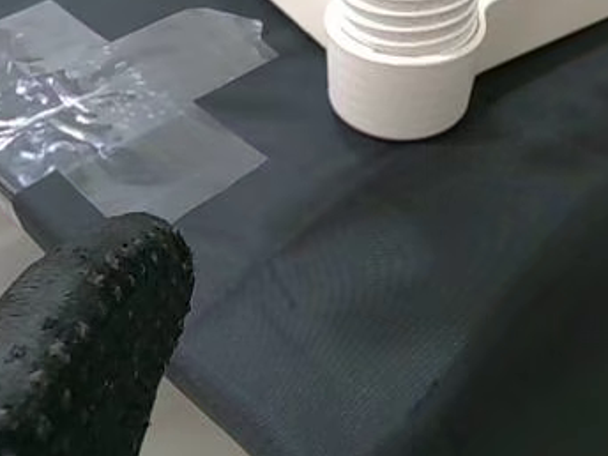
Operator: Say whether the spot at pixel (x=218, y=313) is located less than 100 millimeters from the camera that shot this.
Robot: no
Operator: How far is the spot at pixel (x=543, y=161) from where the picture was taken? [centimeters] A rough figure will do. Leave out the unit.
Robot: 23
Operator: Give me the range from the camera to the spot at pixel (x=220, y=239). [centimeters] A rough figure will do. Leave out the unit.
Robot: 21
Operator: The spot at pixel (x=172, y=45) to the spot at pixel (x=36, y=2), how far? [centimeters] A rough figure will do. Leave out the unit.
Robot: 7
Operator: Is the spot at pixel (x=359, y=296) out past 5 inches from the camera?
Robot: yes
